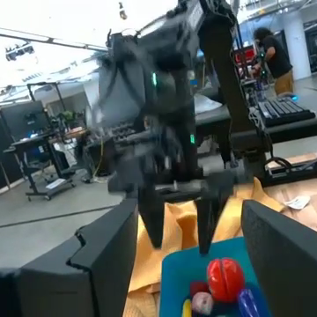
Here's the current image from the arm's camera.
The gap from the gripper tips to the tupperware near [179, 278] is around 32 cm.
